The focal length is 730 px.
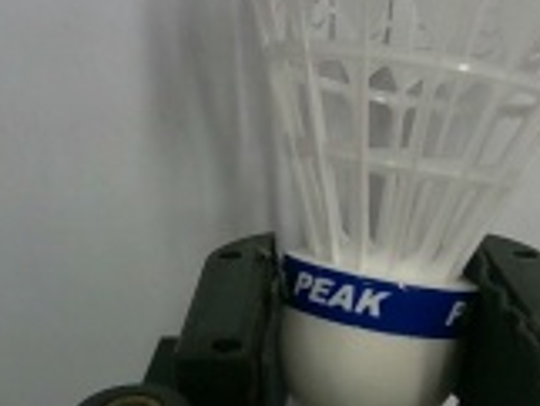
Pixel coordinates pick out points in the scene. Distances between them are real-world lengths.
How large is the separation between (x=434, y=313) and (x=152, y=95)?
0.071 m

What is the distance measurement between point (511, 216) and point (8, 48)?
3.69 inches

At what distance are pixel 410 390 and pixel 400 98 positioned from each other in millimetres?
38

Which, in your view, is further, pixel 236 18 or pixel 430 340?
pixel 236 18

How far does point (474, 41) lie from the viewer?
0.067 m

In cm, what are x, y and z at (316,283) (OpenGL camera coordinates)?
(0.6, -1.0, -8.7)

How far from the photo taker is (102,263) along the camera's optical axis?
0.127 m

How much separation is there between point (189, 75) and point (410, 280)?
68 mm

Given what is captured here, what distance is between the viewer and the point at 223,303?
85mm

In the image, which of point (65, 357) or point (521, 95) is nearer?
point (521, 95)

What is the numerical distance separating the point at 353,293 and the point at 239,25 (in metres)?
0.067

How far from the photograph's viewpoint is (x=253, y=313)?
0.270 feet

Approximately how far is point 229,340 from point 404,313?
0.020 metres

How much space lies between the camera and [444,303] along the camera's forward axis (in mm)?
82

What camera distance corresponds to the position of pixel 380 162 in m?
0.073

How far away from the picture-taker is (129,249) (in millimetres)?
127

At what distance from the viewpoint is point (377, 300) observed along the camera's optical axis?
0.083 m

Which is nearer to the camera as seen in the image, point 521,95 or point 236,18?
point 521,95

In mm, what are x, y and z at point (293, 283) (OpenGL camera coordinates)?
(3, -10, -90)

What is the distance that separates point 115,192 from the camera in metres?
0.129

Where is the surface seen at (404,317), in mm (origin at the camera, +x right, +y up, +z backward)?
(16, -13, -83)
